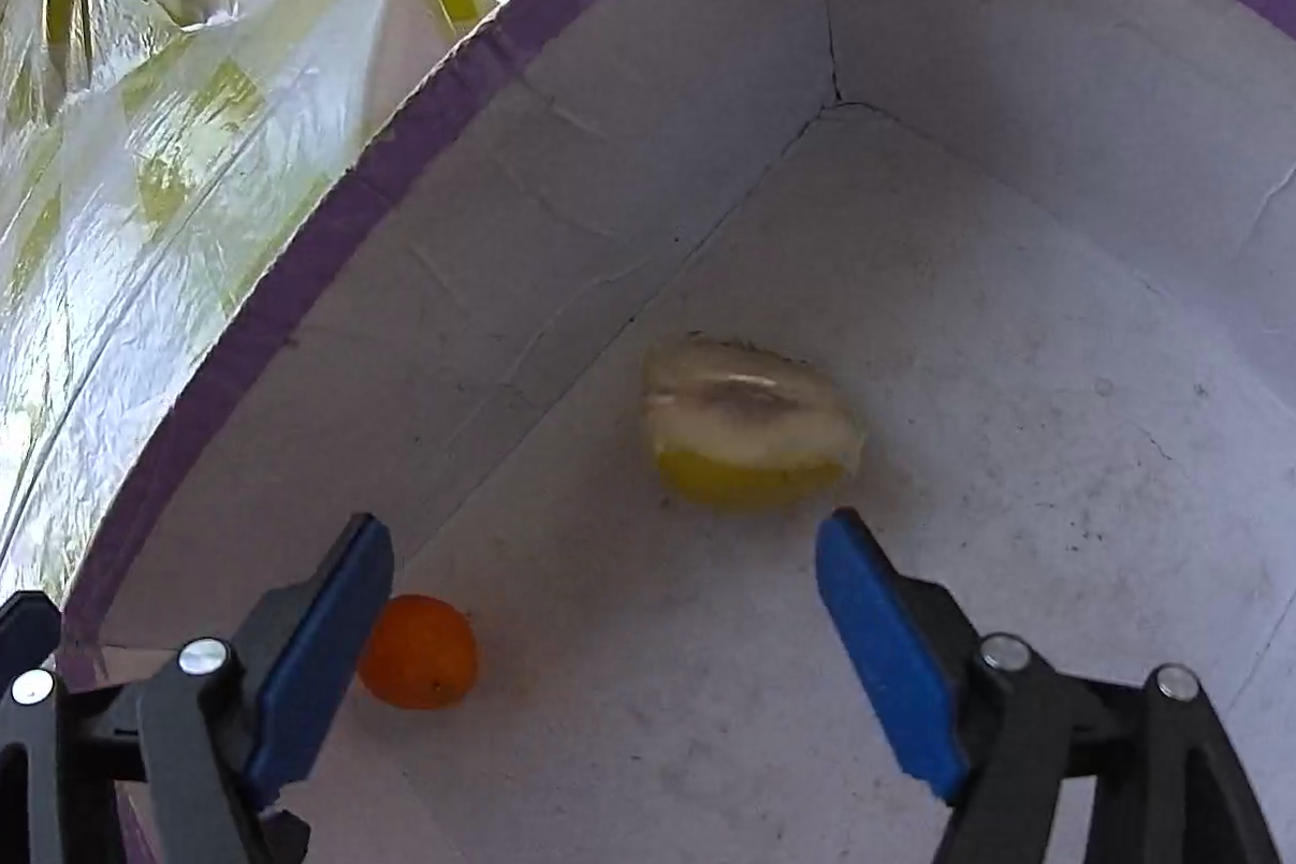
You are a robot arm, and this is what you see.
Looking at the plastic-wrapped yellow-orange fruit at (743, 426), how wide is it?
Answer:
Around 42 mm across.
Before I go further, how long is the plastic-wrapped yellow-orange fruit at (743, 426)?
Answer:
Estimated 59 mm.
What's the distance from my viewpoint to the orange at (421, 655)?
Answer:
171 mm.
